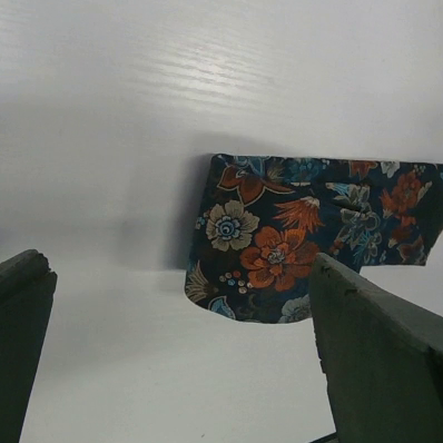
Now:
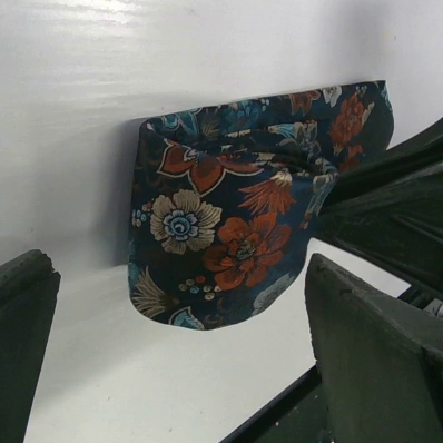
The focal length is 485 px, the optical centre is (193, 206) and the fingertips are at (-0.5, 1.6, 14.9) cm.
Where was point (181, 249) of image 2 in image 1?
[225, 247]
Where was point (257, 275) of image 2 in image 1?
[285, 282]
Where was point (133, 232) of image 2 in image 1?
[194, 235]
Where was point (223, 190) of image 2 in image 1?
[262, 203]
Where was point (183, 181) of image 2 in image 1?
[233, 194]
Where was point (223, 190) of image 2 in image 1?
[262, 203]
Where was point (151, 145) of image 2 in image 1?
[217, 167]
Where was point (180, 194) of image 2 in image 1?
[230, 203]
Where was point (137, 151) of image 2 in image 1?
[208, 175]
